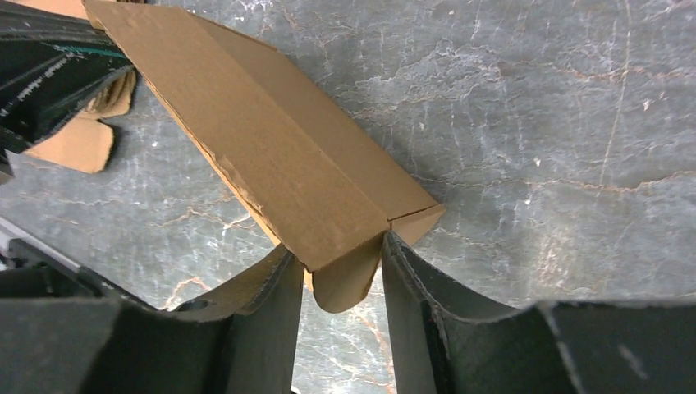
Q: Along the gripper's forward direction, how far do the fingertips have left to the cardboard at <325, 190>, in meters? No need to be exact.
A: 0.01 m
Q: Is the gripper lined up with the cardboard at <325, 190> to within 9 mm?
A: no
